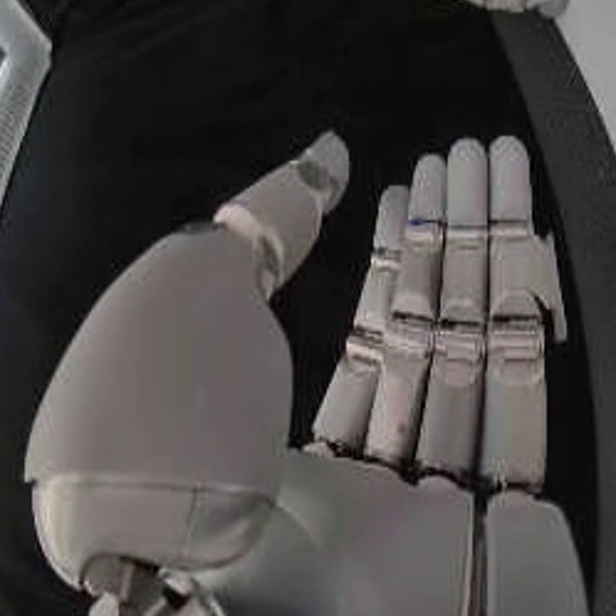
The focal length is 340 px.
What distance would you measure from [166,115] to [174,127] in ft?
0.21

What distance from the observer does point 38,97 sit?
1056mm

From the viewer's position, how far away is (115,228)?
0.81m

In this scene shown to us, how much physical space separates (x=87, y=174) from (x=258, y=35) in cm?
64.4

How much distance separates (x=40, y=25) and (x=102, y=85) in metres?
0.59

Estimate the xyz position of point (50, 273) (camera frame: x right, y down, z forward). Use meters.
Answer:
(-0.755, -0.063, 0.807)

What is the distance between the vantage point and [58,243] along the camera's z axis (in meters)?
0.83

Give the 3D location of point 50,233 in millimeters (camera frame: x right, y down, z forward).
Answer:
(-802, -166, 846)

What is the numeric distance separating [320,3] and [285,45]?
0.18m

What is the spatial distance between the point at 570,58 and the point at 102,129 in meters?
1.21

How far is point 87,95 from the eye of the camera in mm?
995

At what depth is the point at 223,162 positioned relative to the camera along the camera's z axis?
79.1 centimetres

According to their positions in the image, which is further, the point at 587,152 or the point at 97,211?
the point at 97,211

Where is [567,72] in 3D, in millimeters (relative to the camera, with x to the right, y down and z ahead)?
(261, -177, 238)

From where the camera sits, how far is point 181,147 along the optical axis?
83.4cm

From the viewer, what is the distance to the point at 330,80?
2.561 feet

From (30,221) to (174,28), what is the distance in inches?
29.63

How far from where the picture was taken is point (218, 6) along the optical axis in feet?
3.14

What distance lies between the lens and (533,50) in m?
0.29

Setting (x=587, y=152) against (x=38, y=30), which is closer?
(x=587, y=152)
